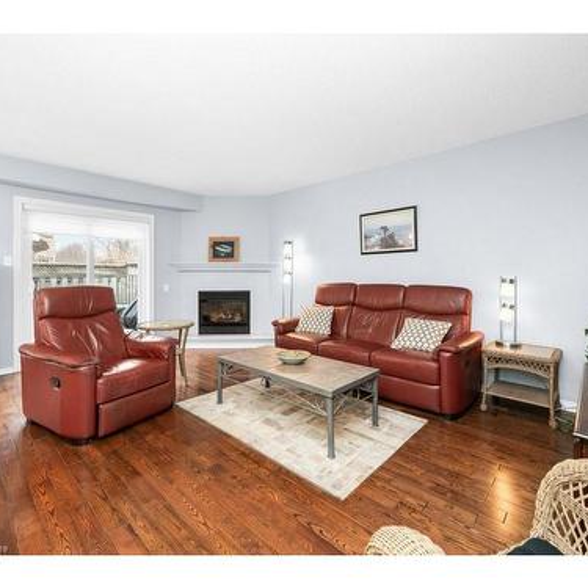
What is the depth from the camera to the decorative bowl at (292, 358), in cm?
253.5
